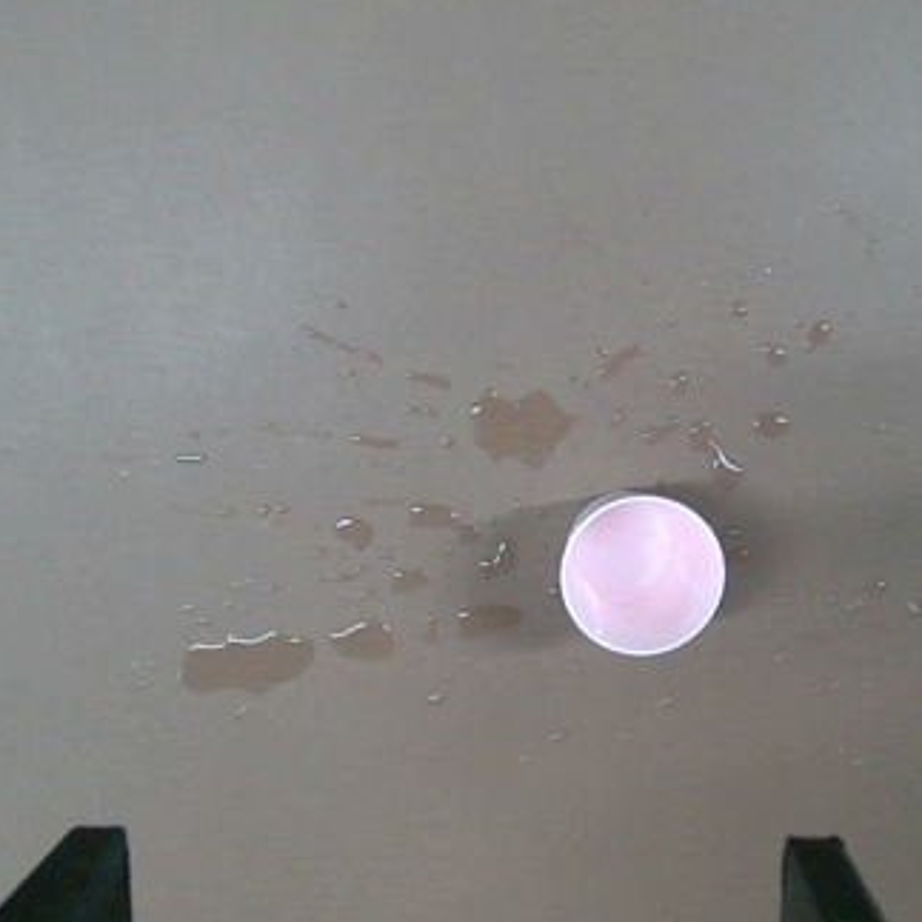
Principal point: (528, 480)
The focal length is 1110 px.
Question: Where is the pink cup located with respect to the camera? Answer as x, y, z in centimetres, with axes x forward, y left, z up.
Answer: [57.3, -5.9, -4.2]

